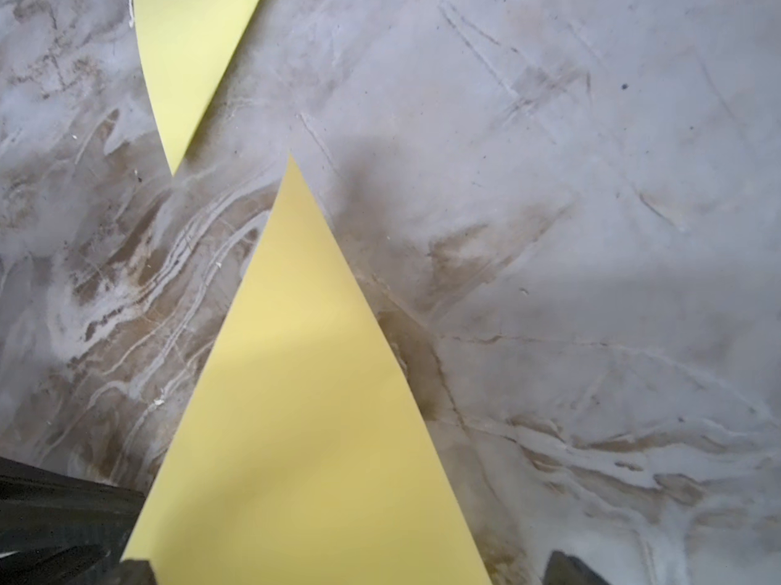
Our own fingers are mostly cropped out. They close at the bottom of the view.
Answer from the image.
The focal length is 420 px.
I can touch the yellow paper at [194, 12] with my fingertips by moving 7.2 cm left, 12.8 cm up and 16.0 cm forward.
